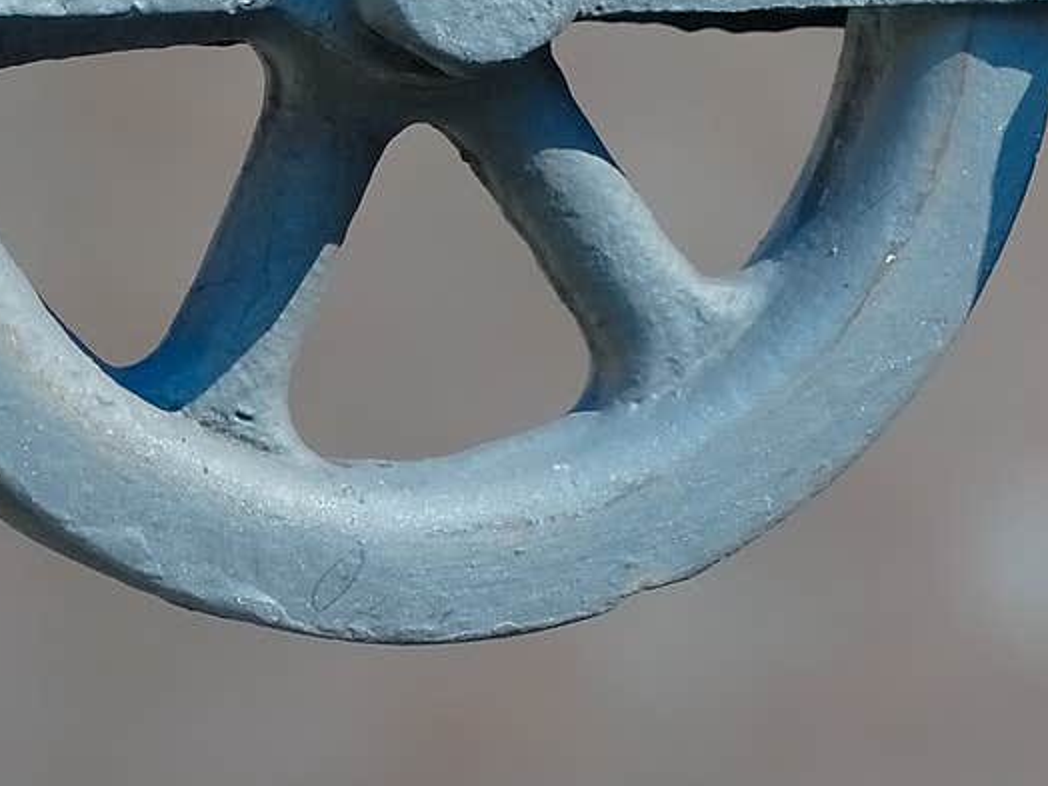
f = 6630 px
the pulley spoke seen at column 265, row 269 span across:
2cm
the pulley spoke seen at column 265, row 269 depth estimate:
105cm
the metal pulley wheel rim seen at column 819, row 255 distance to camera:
107cm
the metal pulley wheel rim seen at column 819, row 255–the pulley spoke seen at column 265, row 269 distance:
9cm
